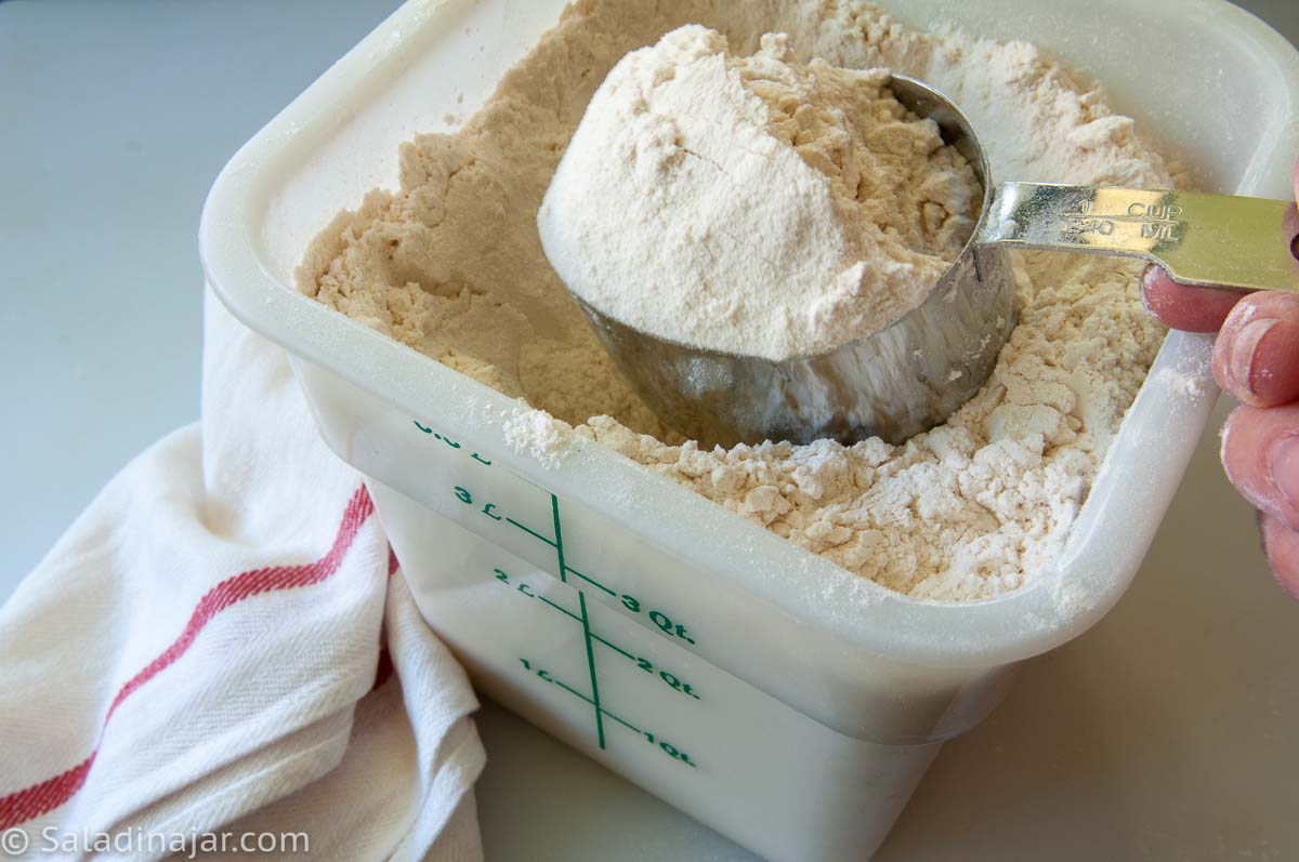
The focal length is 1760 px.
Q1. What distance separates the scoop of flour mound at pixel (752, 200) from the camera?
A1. Around 34.9 cm.

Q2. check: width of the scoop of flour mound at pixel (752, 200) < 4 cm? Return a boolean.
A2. false

